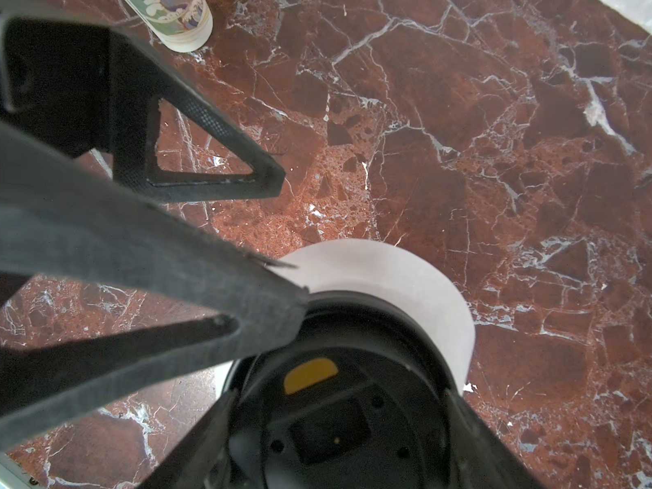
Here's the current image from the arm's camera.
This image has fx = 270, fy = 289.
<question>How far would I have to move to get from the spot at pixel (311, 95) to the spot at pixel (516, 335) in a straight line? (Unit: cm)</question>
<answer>30.9 centimetres</answer>
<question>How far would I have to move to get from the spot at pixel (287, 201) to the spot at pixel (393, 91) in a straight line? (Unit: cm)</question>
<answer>15.5 centimetres</answer>
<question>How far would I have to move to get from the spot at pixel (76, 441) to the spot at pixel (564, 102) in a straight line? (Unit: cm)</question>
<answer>59.2 centimetres</answer>
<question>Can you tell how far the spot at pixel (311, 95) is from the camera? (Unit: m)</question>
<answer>0.292 metres</answer>
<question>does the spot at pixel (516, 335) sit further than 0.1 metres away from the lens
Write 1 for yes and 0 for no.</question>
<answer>1</answer>
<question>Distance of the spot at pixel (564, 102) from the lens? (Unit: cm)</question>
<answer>27.7 centimetres</answer>
